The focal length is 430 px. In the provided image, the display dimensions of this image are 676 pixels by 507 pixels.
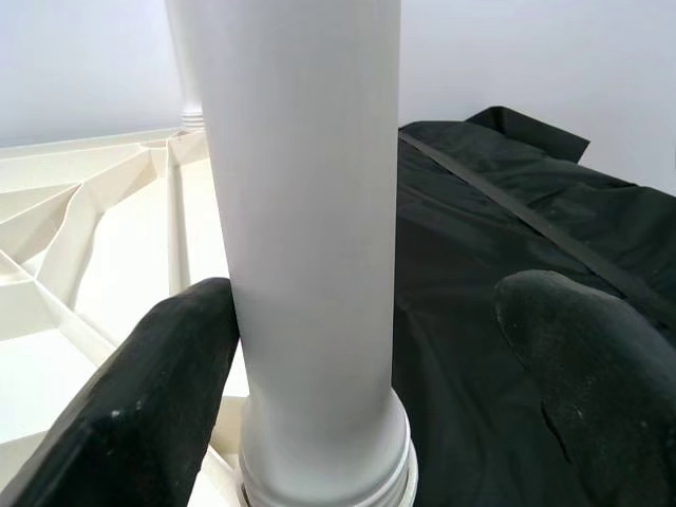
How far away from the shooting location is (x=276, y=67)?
0.213 feet

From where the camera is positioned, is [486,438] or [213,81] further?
[486,438]

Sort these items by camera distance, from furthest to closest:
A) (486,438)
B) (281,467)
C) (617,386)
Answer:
(486,438), (281,467), (617,386)

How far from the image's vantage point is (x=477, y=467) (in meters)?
0.147

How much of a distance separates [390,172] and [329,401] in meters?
0.048

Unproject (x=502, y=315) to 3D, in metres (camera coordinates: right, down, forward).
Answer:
(0.036, 0.015, 0.093)

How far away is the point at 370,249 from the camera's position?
8.1cm

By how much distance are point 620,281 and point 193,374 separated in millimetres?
271

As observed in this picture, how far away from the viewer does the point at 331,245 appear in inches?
3.02

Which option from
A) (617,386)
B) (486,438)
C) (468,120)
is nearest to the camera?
(617,386)

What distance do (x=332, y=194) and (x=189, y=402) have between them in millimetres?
40

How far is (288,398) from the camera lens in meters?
0.089

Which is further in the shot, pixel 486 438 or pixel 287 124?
pixel 486 438

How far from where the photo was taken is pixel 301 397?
0.287ft

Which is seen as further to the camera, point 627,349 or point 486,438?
point 486,438

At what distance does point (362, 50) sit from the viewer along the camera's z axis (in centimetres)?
6.6

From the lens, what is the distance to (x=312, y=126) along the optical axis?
0.068 m

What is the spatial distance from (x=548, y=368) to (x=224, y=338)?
2.35 inches

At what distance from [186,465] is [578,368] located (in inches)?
2.54

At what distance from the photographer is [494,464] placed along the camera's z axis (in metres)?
0.148

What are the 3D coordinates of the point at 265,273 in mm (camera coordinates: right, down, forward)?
(-14, 5, 79)

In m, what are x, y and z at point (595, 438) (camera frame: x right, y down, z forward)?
(0.040, 0.030, 0.066)

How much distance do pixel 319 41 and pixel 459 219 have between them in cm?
29.0
